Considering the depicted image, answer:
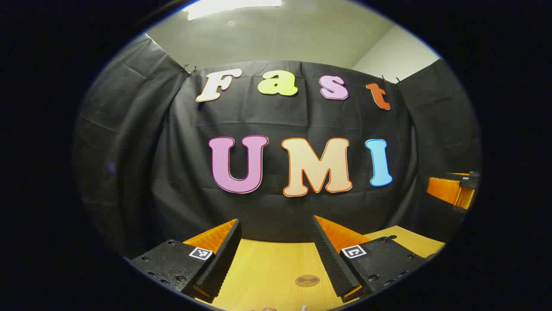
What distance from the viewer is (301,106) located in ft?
2.301

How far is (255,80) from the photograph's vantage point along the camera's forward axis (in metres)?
0.737

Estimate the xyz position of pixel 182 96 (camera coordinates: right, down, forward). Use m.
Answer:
(-0.648, -0.484, 0.696)

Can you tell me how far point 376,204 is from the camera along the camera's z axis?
611 millimetres

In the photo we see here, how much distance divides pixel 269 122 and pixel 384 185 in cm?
79.1

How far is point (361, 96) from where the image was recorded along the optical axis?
699 mm

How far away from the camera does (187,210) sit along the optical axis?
597mm

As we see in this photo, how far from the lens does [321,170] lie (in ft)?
2.137

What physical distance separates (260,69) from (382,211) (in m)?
1.338

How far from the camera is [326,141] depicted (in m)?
0.675

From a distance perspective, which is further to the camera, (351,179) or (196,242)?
(351,179)

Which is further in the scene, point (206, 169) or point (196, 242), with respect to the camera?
point (206, 169)

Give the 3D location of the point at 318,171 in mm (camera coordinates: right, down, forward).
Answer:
(205, 76, 651)

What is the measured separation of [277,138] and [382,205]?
0.781 meters

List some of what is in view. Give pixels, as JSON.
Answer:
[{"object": "white room wall", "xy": [396, 52]}, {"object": "round brown coaster", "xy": [307, 280]}, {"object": "bright light panel", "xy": [233, 6]}, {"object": "light wooden desktop", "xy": [267, 268]}]

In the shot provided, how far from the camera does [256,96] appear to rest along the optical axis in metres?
0.719

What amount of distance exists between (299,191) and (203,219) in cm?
56.1

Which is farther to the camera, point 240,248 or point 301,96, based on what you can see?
point 301,96
